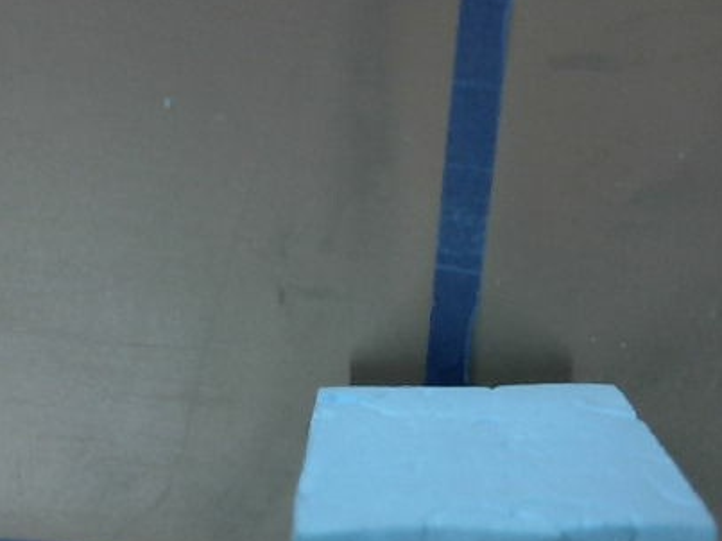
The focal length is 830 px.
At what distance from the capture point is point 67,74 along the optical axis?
0.170m

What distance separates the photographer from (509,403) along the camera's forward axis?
6.00 inches

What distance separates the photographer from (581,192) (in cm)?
16.7

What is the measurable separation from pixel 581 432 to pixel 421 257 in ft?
0.167

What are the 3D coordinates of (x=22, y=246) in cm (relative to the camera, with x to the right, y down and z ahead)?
(-7.0, -0.5, 17.8)

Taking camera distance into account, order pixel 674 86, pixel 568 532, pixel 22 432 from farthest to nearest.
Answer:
pixel 22 432 → pixel 674 86 → pixel 568 532

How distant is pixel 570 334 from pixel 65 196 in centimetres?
10.8

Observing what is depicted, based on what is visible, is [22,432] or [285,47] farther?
[22,432]

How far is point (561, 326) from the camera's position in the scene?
0.173 metres

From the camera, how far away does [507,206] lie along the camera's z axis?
169 mm

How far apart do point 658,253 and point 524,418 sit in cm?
4.9

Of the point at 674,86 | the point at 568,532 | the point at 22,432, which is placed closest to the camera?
the point at 568,532

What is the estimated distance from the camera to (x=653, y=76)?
162 mm

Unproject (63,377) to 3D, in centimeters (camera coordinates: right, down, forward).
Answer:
(-6.4, 2.3, 18.3)

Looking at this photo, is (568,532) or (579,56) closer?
(568,532)

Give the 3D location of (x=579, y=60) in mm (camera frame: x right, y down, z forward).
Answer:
(42, -41, 162)

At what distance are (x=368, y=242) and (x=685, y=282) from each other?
0.218 feet

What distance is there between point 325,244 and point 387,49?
4.1 centimetres

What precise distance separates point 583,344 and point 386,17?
78 mm

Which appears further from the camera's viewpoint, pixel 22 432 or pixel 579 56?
pixel 22 432

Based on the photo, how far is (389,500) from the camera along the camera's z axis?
120 millimetres

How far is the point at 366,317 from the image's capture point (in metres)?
0.176

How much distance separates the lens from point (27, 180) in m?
0.175
